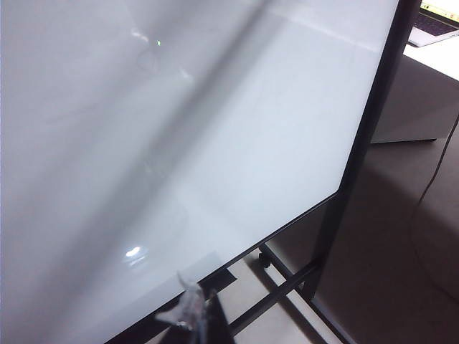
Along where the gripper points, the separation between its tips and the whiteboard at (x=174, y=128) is 10 inches.
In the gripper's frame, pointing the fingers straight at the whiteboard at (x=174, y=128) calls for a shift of 2 inches left and 2 inches down.
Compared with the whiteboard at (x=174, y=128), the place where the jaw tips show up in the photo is lower.
